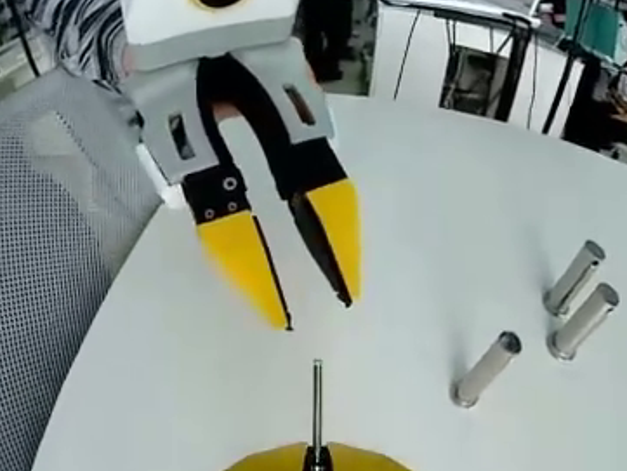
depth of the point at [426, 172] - 14.9 in
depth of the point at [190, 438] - 6.7 in
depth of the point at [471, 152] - 16.9 in
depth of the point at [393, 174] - 14.6 in
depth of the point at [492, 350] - 6.4 in
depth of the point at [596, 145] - 68.9 in
